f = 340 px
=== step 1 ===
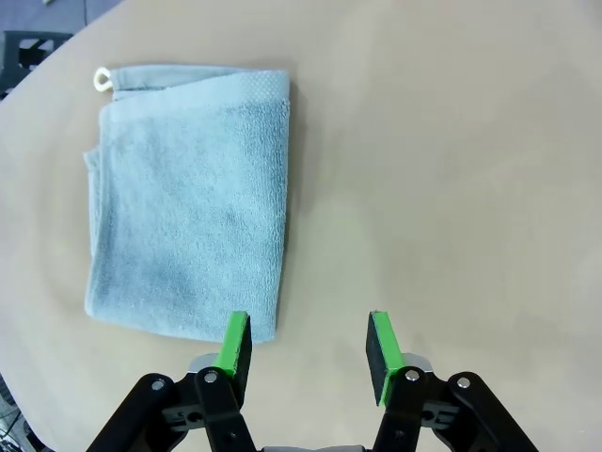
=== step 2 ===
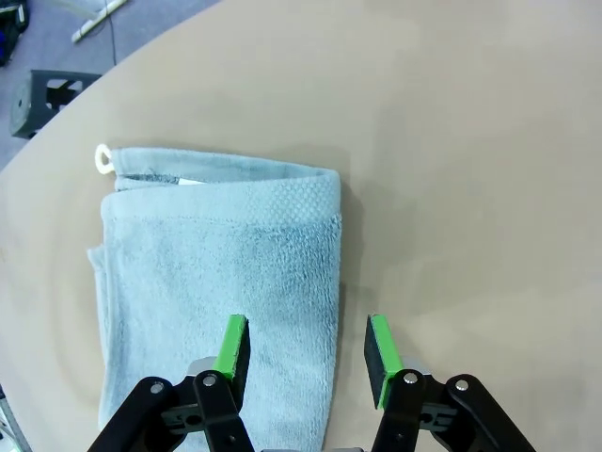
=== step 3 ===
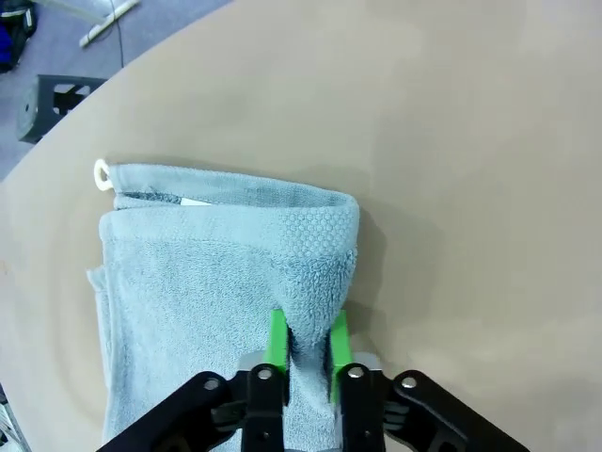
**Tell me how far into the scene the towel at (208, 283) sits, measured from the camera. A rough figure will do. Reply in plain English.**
The image puts the towel at (208, 283) at a depth of 6 in.

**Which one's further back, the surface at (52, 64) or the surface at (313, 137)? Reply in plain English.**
Looking at the surface at (52, 64) and the surface at (313, 137), the one further back is the surface at (52, 64).

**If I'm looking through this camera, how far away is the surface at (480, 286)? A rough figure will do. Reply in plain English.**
The depth of the surface at (480, 286) is 5 in.

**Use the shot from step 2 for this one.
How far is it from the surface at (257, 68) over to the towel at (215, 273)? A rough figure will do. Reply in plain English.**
The segment joining the surface at (257, 68) and the towel at (215, 273) has a length of 5 in.

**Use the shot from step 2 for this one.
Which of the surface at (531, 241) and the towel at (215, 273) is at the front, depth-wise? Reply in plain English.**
Weighing the surface at (531, 241) against the towel at (215, 273) for camera distance, the nearer is the surface at (531, 241).

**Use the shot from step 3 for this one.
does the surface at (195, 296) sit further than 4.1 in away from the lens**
yes

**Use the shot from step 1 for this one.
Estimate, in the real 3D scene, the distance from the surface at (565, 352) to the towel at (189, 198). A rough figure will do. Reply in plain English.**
In the real scene, the surface at (565, 352) and the towel at (189, 198) are separated by 13 in, point to point.

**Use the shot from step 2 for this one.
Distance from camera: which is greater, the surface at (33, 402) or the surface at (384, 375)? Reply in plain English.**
Seen from the camera, of the surface at (33, 402) and the surface at (384, 375) the further one is the surface at (33, 402).

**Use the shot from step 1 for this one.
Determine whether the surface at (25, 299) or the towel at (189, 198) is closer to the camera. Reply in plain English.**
Between the surface at (25, 299) and the towel at (189, 198), the one that comes first in depth is the towel at (189, 198).

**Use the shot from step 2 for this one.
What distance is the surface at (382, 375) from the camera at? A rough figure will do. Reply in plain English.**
The surface at (382, 375) appears at a camera distance of 4 in.

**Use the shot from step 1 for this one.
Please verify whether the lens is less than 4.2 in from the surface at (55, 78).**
no

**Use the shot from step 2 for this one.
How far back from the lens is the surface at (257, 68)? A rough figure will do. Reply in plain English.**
The camera is separated from the surface at (257, 68) by 7 in.

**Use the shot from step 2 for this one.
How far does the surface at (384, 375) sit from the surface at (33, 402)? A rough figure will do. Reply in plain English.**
The 3D distance between the surface at (33, 402) and the surface at (384, 375) comes to 23 in.

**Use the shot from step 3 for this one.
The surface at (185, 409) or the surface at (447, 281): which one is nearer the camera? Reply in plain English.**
Looking at the surface at (185, 409) and the surface at (447, 281), what sits nearer the lens is the surface at (185, 409).

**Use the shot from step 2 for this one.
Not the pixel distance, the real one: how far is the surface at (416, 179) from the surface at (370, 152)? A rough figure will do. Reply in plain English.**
The 3D distance between the surface at (416, 179) and the surface at (370, 152) comes to 1 in.

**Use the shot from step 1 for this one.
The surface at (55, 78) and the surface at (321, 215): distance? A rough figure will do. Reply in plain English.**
From the surface at (55, 78) to the surface at (321, 215) it is 12 in.

